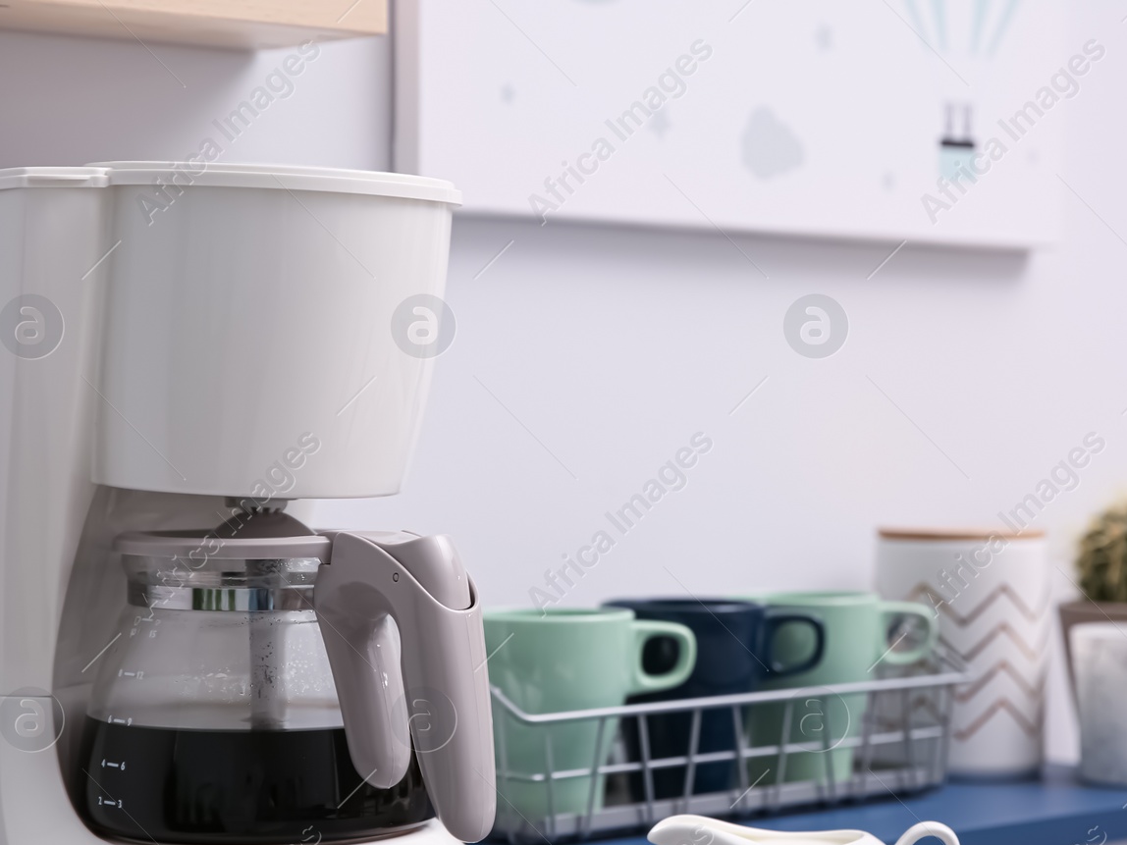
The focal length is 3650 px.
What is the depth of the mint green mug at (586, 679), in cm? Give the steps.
Edges: (540, 609), (540, 827)
Real size ≈ 9.5 cm
Size in pixels = 827 - 609 = 218 px
Depth = focal length × real size / size in pixels = 3650 × 9.5 / 218 = 159.1 cm
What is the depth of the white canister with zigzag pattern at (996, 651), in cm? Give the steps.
Edges: (965, 528), (965, 776)
Real size ≈ 12.2 cm
Size in pixels = 776 - 528 = 248 px
Depth = focal length × real size / size in pixels = 3650 × 12.2 / 248 = 179.6 cm
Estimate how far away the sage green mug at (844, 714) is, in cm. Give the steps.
Edges: (842, 591), (842, 781)
Real size ≈ 8.8 cm
Size in pixels = 781 - 591 = 190 px
Depth = focal length × real size / size in pixels = 3650 × 8.8 / 190 = 169.1 cm
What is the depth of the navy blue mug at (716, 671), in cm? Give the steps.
Edges: (818, 621), (656, 798)
Real size ≈ 10.9 cm
Size in pixels = √((818 - 656)² + (798 - 621)²) = 240 px
Depth = focal length × real size / size in pixels = 3650 × 10.9 / 240 = 165.8 cm
